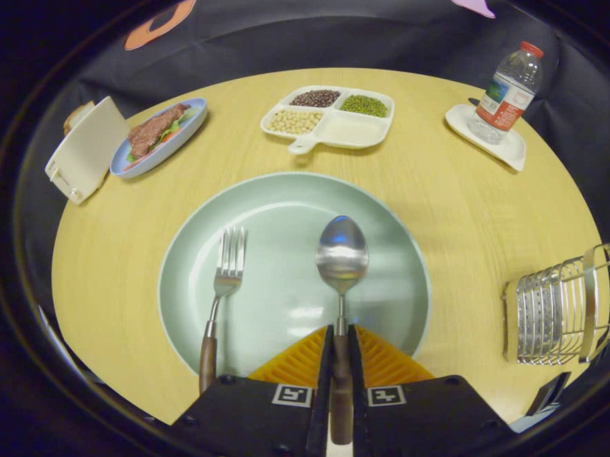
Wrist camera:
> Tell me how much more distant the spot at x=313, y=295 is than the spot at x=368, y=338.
The spot at x=313, y=295 is farther by 4.3 cm.
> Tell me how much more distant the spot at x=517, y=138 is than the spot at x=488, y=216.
The spot at x=517, y=138 is farther by 4.0 cm.
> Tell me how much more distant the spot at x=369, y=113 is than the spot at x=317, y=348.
The spot at x=369, y=113 is farther by 14.5 cm.
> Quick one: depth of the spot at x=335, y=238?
I'd say 16.4 cm.
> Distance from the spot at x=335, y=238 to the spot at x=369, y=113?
That's roughly 21.6 cm.
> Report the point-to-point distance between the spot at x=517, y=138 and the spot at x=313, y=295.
Best guess: 42.7 cm.
